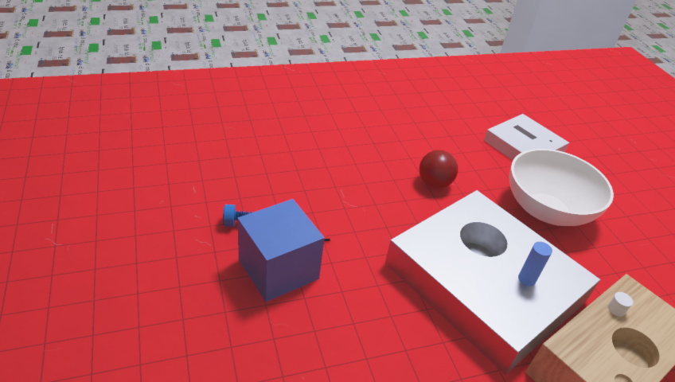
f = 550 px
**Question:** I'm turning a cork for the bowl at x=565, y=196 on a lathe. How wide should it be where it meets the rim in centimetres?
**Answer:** 11

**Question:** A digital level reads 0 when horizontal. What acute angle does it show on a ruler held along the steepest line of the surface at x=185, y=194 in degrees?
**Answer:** 0

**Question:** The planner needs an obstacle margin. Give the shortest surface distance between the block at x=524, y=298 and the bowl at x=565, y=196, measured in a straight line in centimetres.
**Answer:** 3

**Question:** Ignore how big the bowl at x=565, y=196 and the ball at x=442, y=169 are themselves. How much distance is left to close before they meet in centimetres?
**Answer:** 6

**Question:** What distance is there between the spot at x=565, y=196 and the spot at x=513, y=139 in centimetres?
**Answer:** 10

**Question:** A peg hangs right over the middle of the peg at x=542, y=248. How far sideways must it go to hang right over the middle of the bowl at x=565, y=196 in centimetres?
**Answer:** 16

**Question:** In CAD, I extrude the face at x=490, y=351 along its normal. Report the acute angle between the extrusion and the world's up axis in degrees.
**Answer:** 90

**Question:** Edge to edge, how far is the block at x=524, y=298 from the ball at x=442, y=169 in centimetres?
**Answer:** 4

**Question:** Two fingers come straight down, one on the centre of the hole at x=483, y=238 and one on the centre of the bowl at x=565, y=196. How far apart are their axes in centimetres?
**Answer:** 14

